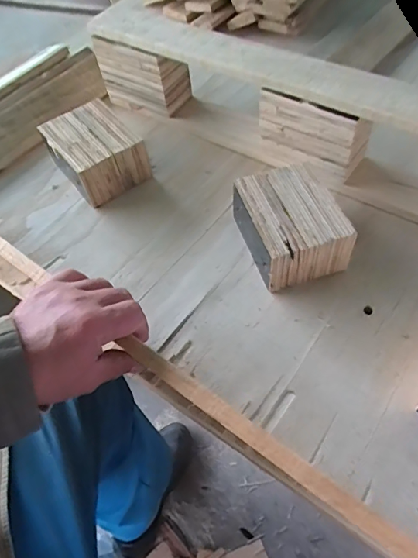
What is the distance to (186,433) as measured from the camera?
39.65 inches

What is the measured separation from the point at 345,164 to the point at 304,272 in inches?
5.88

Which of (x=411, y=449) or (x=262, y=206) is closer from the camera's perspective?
(x=411, y=449)

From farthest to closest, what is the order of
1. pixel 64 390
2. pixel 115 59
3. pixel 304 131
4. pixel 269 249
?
pixel 115 59, pixel 304 131, pixel 269 249, pixel 64 390

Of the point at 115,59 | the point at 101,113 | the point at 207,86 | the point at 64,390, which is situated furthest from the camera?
the point at 207,86

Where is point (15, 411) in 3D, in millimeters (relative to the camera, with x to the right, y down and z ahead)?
(-148, 101, 336)

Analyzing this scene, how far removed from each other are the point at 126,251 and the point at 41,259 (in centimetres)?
10.7

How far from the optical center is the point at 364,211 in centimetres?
53.9

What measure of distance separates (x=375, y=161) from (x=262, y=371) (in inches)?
12.73

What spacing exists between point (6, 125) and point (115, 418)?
466mm

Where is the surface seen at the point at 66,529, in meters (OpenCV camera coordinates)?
(-0.142, 0.251, 0.441)

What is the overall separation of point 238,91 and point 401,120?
14.11 inches

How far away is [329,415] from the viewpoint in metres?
0.396

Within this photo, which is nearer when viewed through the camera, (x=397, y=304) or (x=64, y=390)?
(x=64, y=390)

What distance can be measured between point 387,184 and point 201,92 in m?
0.367

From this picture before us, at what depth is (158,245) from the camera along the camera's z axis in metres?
0.536

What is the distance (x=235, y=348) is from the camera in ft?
1.442

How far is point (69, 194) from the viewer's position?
602 mm

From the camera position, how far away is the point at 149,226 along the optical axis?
0.556m

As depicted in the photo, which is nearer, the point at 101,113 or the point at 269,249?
the point at 269,249

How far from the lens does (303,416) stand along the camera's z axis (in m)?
0.397

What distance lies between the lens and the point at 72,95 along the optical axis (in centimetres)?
74.2

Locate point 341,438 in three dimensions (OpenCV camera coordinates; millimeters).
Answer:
(116, 138, 383)
